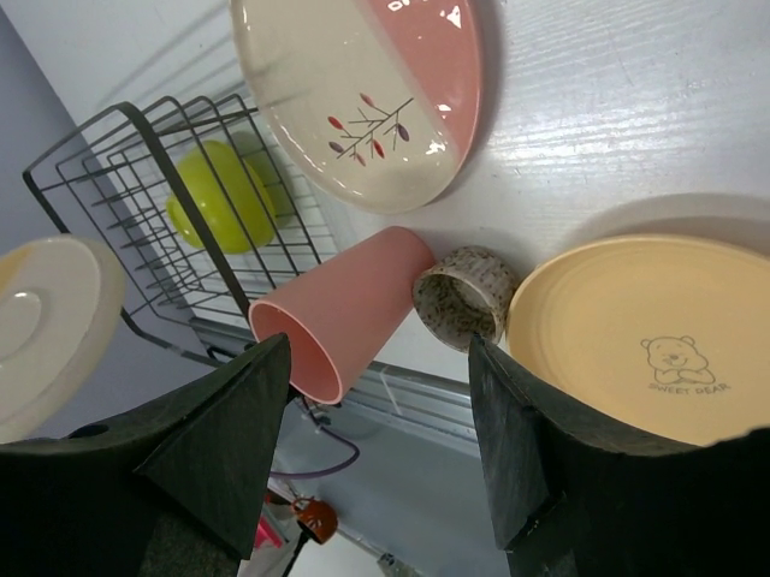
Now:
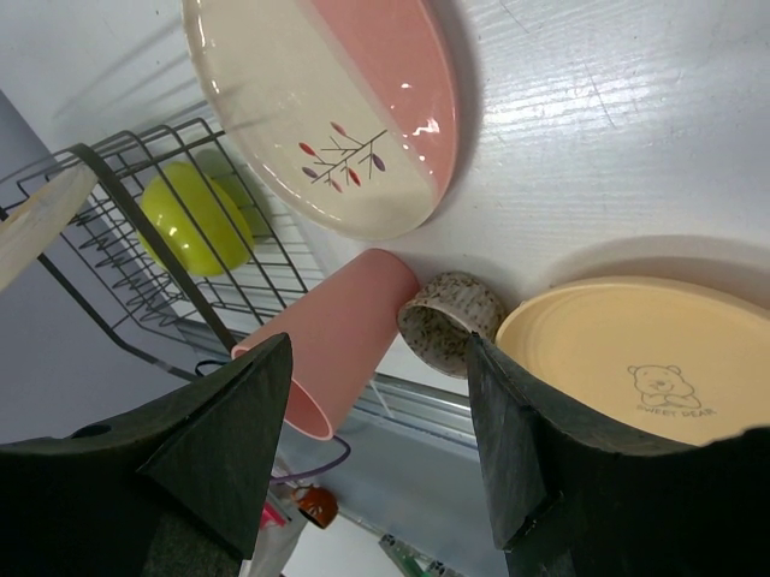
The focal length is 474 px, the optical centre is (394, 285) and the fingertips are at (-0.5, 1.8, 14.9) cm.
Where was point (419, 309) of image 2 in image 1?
[434, 282]
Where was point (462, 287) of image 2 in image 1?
[478, 259]
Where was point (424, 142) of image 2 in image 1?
[447, 109]
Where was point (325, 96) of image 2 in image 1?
[357, 67]
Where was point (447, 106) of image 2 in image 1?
[472, 71]
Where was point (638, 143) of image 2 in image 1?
[656, 99]
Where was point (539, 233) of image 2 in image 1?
[556, 201]
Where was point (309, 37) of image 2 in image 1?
[346, 8]
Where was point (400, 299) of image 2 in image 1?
[415, 273]
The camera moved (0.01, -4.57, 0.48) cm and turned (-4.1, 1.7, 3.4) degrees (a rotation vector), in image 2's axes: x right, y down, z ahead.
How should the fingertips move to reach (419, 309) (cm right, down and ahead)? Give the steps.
Same point in image 1: (434, 282)
Lens distortion: small
With the camera's turn undone = (434, 282) rotated by (4.1, -1.7, -3.4) degrees = (419, 246)
Parallax in y = 246 - 309 = -63 px
Pixels from centre = 246 - 285 = -39 px
Depth = (focal length · move down - pixels from centre · move ahead) / parallax = (474 · (-4.57) - (-39) · 0.48) / (-63) = (-2166.18 - (-18.72)) / (-63) = -2147.46 / (-63) = 34.1 cm
Right of the camera = (x - centre x) · depth / focal length = (419 - 394) · 34.1 / 474 = 1.8 cm
Down from the camera = (y - centre y) · depth / focal length = (309 - 285) · 34.1 / 474 = 1.7 cm
Offset = (right, down, depth) - fingertips = (1.8, 1.7, 34.1) - (-0.5, 1.8, 14.9) = (2.3, -0.1, 19.2) cm
Between the fingers? no
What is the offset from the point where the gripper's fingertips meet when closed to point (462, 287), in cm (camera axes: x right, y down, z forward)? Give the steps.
Same point in image 1: (478, 259)
Lens distortion: small
With the camera's turn undone = (478, 259) rotated by (4.1, -1.7, -3.4) degrees = (461, 220)
Parallax in y = 220 - 287 = -67 px
Pixels from centre = 220 - 285 = -65 px
Depth = (focal length · move down - pixels from centre · move ahead) / parallax = (474 · (-4.57) - (-65) · 0.48) / (-67) = (-2166.18 - (-31.2)) / (-67) = -2134.98 / (-67) = 31.9 cm
Right of the camera = (x - centre x) · depth / focal length = (462 - 394) · 31.9 / 474 = 4.6 cm
Down from the camera = (y - centre y) · depth / focal length = (287 - 285) · 31.9 / 474 = 0.1 cm
Offset = (right, down, depth) - fingertips = (4.6, 0.1, 31.9) - (-0.5, 1.8, 14.9) = (5.1, -1.7, 17.0) cm
Between the fingers? no
